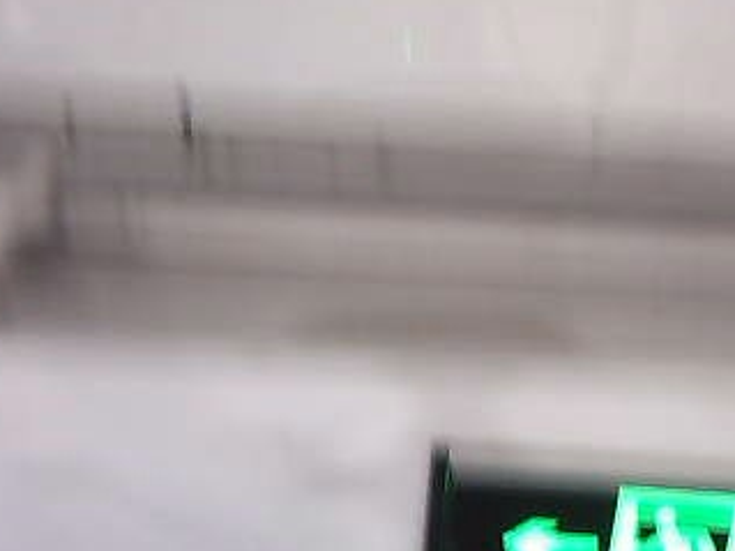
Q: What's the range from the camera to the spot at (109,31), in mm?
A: 333
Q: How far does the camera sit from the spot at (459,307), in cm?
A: 32.3
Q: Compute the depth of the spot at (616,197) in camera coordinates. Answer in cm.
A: 34.7
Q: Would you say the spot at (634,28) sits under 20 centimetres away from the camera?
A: no
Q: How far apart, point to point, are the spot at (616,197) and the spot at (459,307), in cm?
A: 7.0
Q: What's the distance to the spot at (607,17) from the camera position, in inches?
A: 12.5
